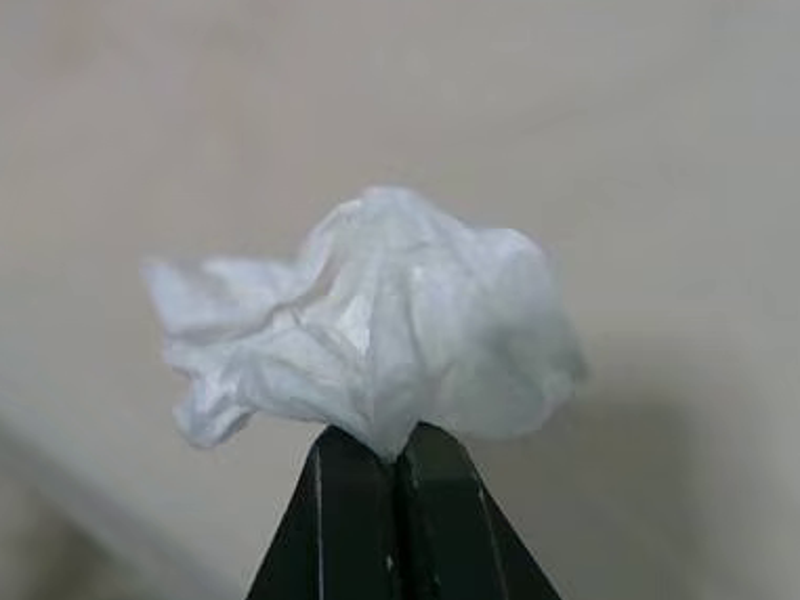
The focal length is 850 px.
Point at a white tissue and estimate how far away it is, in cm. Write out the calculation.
Pixel: (406, 317)
Endpoints: (176, 369), (554, 288)
Size in pixels = sqrt((554 - 176)**2 + (369 - 288)**2) = 387 px
Actual size ~ 5.2 cm
Depth = focal length * actual size / size in pixels = 850 * 5.2 / 387 = 11.4 cm
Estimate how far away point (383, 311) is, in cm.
10.7
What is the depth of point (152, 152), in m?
0.262
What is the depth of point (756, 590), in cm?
16.7
